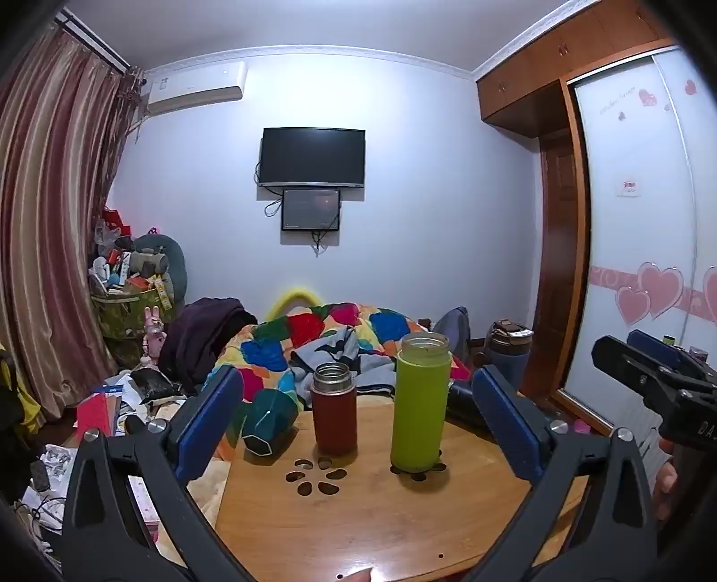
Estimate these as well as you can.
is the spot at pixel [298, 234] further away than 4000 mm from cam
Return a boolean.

False

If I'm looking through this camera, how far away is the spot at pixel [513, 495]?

Approx. 224 mm.

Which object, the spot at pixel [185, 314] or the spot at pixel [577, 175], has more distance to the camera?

The spot at pixel [577, 175].

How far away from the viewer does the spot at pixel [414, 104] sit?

Approx. 1843 mm.

